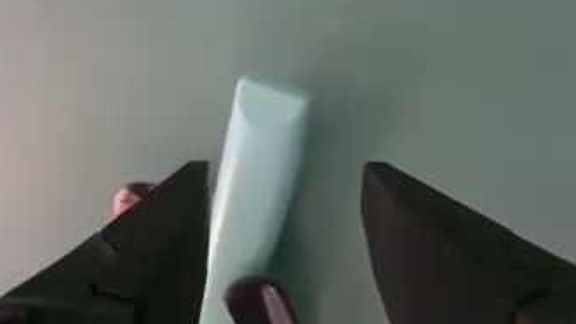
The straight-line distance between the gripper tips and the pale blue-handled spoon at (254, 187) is 1.5 in.
